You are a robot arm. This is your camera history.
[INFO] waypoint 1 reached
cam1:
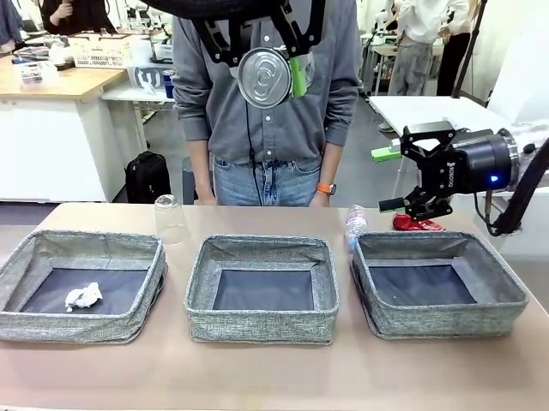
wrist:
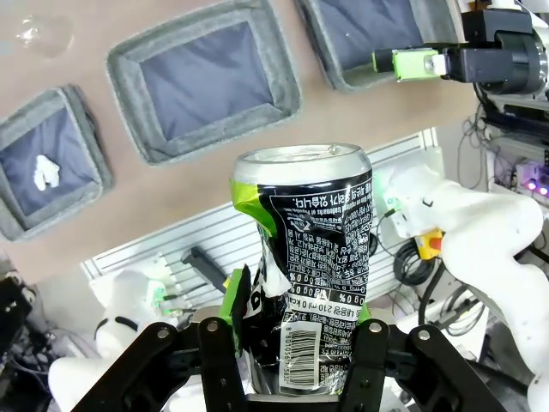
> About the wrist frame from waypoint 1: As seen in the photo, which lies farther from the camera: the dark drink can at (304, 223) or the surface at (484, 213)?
the surface at (484, 213)
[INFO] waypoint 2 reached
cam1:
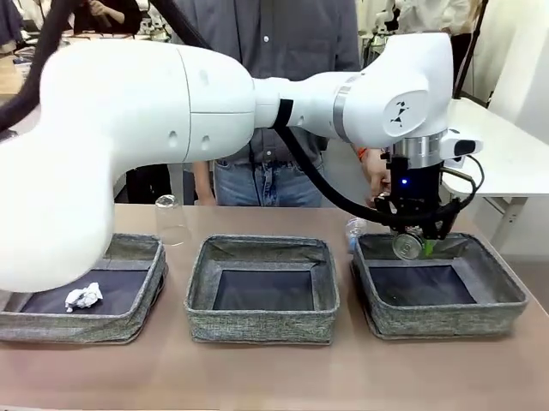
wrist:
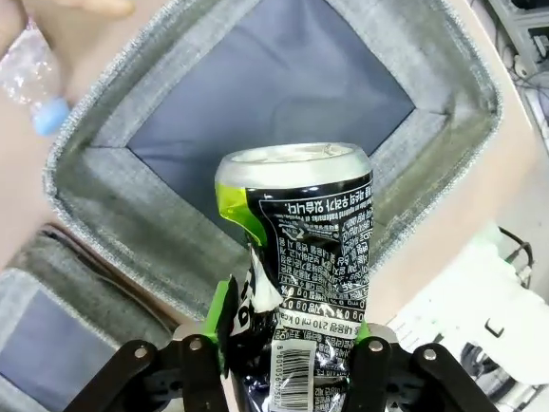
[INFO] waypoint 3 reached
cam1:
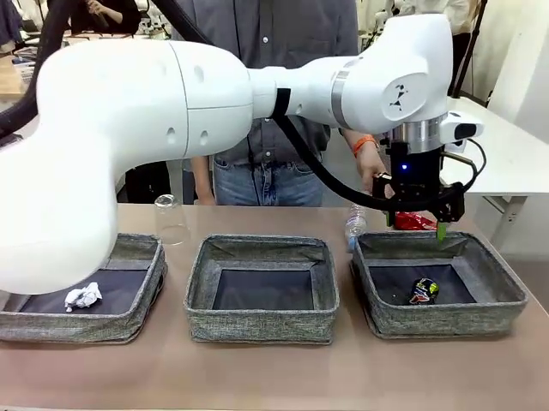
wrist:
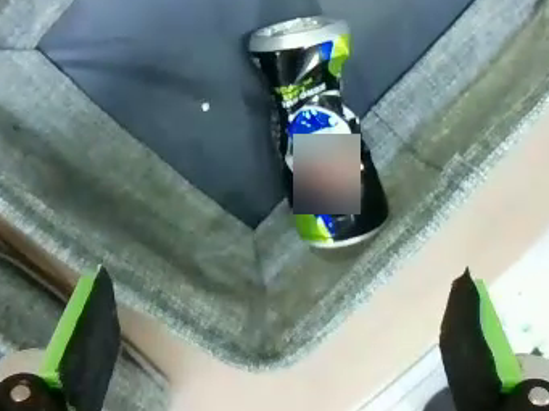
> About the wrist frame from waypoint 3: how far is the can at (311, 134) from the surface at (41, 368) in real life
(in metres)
0.197 meters
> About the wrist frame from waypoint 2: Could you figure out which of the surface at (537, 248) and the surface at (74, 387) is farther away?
the surface at (537, 248)
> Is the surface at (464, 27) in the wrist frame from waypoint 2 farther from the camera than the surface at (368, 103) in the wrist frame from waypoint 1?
nope
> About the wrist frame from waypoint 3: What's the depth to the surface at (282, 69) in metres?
0.263 meters
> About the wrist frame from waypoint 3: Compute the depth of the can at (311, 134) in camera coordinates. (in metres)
0.280 meters
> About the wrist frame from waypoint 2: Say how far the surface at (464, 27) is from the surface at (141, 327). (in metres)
0.349 meters
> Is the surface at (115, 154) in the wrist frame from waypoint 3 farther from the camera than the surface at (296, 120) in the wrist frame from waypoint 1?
nope
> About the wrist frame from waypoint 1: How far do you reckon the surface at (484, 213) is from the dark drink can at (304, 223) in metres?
0.556 meters
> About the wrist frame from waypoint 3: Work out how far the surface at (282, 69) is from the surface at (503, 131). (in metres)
0.112 meters
